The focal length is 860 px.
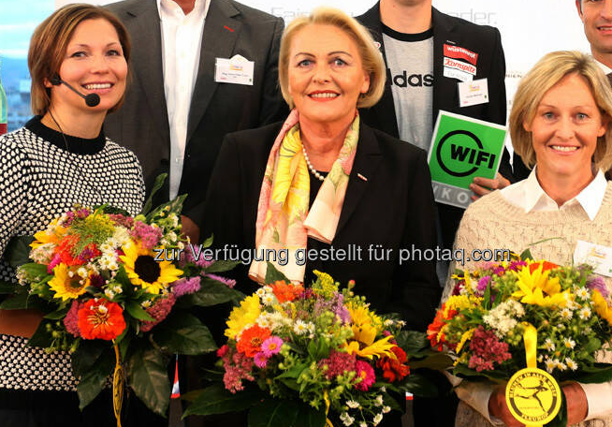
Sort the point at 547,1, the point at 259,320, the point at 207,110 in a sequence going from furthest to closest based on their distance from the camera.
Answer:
the point at 547,1 > the point at 207,110 > the point at 259,320

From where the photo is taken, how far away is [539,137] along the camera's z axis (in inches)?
93.7

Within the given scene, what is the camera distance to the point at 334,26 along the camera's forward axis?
104 inches

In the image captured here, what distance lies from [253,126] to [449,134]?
0.77 metres

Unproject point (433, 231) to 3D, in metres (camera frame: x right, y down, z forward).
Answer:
(0.38, 0.05, 2.55)

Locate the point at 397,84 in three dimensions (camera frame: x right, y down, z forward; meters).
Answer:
(0.35, -0.49, 3.25)

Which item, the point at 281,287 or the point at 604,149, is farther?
the point at 604,149

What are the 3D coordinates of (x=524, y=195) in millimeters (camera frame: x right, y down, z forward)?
(618, -51, 2414)

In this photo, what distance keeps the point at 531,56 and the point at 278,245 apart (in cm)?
287

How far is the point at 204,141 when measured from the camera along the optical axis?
3.38 metres

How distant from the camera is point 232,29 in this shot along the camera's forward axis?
348 centimetres

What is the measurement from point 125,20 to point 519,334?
2.28m

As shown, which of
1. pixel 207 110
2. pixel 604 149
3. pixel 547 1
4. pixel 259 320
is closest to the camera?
pixel 259 320

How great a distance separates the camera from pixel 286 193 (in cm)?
257

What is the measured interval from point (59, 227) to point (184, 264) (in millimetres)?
314

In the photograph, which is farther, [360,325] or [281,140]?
[281,140]

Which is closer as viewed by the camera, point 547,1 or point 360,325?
point 360,325

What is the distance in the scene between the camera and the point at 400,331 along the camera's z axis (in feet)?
7.52

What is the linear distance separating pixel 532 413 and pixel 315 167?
1054 mm

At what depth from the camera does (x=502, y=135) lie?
10.4 ft

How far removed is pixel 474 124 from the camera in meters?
3.13

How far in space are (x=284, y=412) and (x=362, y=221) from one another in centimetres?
82

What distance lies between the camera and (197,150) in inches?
133
